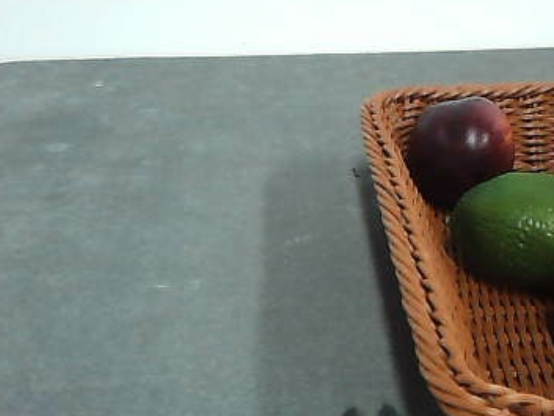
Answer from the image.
Operator: distance from camera to the point at (251, 325)? Reply in plain English.
Robot: The picture puts the point at (251, 325) at a depth of 341 mm.
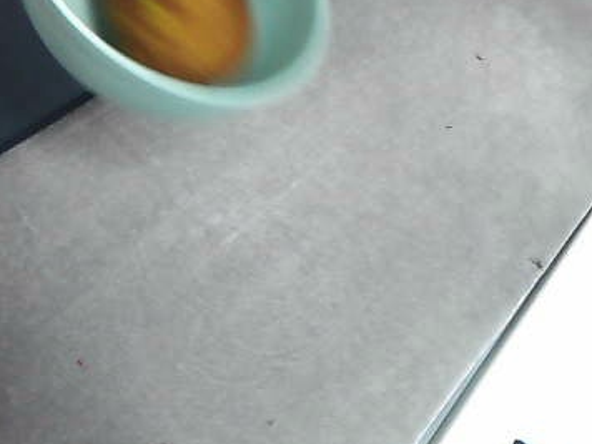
Operator: distance from camera to the point at (301, 30)? Reply in plain English.
Robot: The picture puts the point at (301, 30) at a depth of 370 mm.
